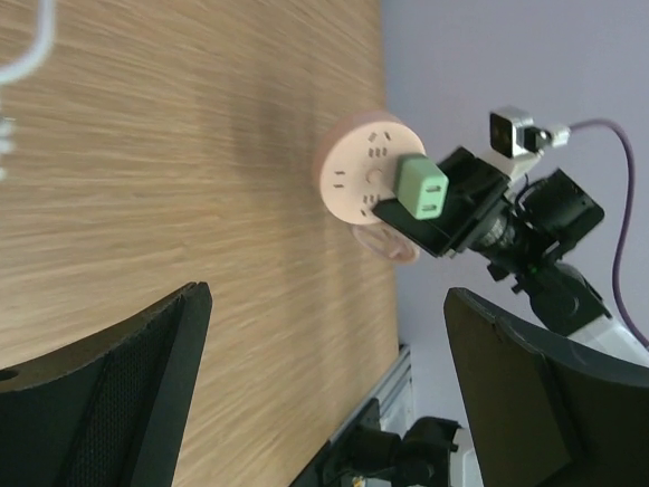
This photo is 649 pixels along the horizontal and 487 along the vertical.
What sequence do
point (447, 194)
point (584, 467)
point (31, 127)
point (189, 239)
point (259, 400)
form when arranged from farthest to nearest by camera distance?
point (259, 400), point (447, 194), point (189, 239), point (31, 127), point (584, 467)

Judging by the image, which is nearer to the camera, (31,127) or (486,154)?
(31,127)

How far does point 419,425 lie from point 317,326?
0.195m

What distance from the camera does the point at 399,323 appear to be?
2.964 ft

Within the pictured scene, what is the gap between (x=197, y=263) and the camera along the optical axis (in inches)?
14.34

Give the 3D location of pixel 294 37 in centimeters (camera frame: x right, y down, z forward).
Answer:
(-3.5, -24.1, 51.0)

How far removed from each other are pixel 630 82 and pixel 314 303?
595 millimetres

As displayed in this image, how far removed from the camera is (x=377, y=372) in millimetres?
738

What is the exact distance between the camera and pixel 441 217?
404 millimetres

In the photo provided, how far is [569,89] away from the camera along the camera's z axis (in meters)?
0.696

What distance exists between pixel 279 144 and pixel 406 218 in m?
0.169

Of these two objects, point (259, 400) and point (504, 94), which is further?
point (504, 94)

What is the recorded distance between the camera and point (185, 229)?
353mm

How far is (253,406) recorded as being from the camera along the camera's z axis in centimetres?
42.9

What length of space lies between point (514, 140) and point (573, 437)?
1.268 ft

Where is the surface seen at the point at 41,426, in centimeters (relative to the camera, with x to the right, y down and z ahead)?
(-4.2, 2.7, 6.5)

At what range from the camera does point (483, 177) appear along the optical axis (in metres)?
0.402

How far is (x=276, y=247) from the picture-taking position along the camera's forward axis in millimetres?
469

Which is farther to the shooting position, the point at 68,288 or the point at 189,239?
the point at 189,239

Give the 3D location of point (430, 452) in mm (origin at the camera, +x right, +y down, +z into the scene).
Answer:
(132, 260, 538)

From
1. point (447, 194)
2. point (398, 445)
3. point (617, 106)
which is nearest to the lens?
point (447, 194)

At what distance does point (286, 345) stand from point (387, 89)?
538 mm

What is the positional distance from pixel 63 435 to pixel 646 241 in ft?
2.715
